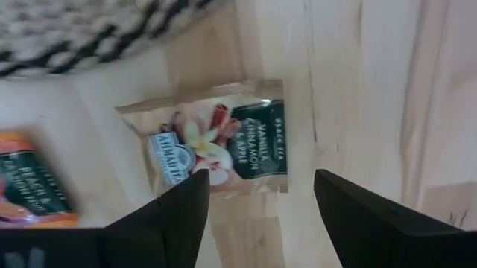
Operator: I need to know which of the pale sachet at pixel (x=220, y=141) and the orange sachet at pixel (x=30, y=189) is closer to the gripper fingertips.
[a] the orange sachet
[b] the pale sachet
Robot: b
